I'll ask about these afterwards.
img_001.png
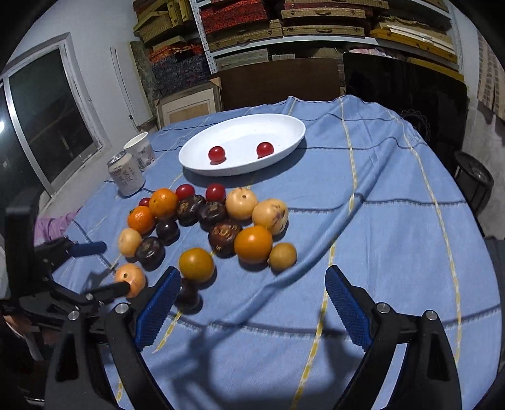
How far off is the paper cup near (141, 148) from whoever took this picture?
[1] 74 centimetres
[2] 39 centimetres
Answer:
2
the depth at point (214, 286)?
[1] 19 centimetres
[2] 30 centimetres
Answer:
1
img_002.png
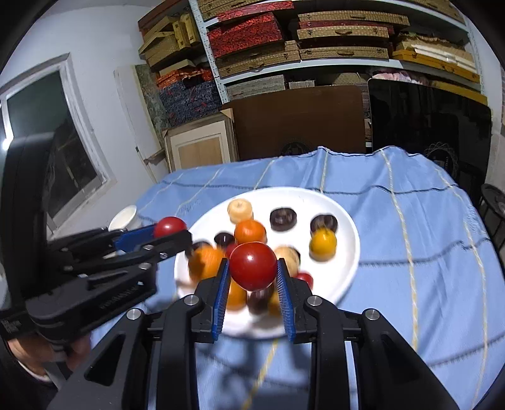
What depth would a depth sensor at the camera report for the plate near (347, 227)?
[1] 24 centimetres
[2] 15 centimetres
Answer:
1
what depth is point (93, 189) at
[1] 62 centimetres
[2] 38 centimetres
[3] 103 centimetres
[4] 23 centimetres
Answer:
3
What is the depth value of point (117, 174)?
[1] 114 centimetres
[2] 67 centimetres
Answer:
1
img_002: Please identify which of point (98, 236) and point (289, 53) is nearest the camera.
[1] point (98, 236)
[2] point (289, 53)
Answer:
1
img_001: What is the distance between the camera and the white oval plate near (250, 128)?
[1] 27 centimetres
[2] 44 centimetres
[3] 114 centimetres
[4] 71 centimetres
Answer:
2
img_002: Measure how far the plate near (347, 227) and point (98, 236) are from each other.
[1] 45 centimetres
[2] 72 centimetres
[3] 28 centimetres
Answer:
3
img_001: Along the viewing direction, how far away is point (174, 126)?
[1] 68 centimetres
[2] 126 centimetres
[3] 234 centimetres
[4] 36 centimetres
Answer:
1
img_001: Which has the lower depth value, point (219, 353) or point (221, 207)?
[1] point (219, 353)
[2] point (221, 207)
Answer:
1
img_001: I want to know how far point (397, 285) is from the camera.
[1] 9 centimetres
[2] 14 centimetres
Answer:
2
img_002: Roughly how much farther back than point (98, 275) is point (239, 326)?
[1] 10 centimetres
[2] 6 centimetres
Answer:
1
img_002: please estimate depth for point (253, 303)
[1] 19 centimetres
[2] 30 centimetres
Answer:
1
